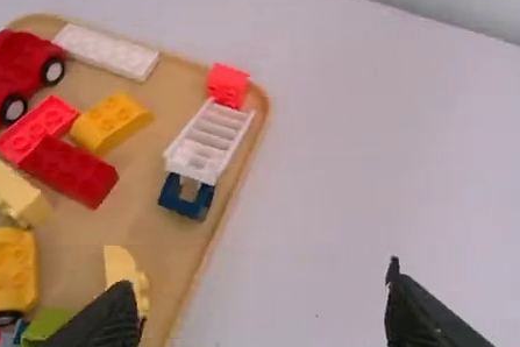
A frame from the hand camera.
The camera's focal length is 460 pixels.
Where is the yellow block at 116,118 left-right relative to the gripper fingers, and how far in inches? 4.6 left
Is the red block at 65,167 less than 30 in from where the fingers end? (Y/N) Y
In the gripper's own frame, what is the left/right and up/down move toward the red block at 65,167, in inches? 5.8 left, 3.9 down
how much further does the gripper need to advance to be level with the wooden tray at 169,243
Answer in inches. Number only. 7.8
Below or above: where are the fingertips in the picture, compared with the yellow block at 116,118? below
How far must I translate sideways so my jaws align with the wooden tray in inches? 2.7 left
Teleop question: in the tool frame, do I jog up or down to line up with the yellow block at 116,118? down
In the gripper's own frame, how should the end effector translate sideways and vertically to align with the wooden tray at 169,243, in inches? 2.7 left, 5.8 down
